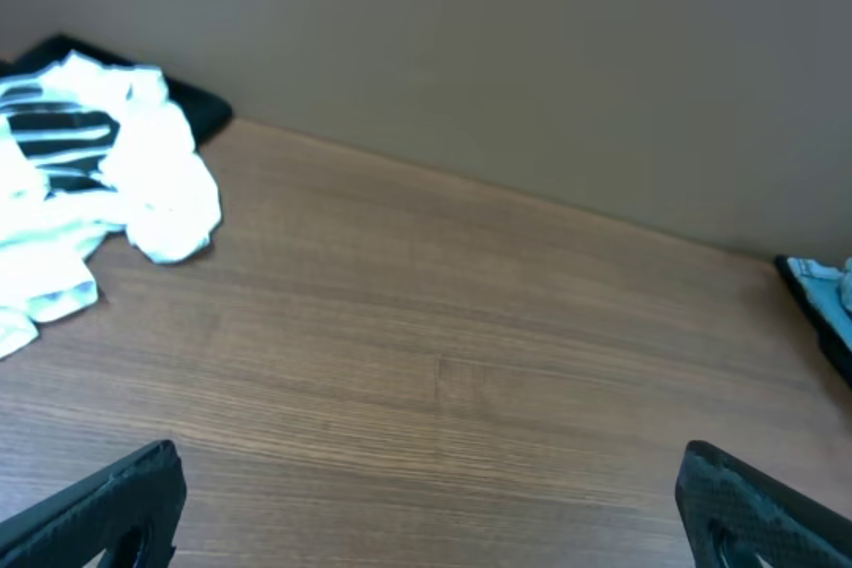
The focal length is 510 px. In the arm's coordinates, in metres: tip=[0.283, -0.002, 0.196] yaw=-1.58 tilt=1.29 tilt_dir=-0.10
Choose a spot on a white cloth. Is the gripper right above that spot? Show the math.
White cloth: pixel (18, 231)
Where the gripper would land: below the image
Gap right in the image: about -0.227 m
Gap up in the image: about 0.220 m
Image right, in the arm's axes = (cos(yaw), sin(yaw)) = (cos(-1.58), sin(-1.58)) = (-0.009, -1.000)
Image up, in the arm's axes = (-sin(yaw), cos(yaw)) = (1.000, -0.009)
Move = gap right * image right + gap up * image up = -0.227 * (-0.009, -1.000) + 0.220 * (1.000, -0.009) = (0.222, 0.225) m
New position = tip + move = (0.283, -0.002) + (0.222, 0.225) = (0.505, 0.223) m
Length of the move = sqrt(0.222^2 + 0.225^2) = 0.316 m
Lined up (within 0.02 m)? 0.316 >= 0.02, so no
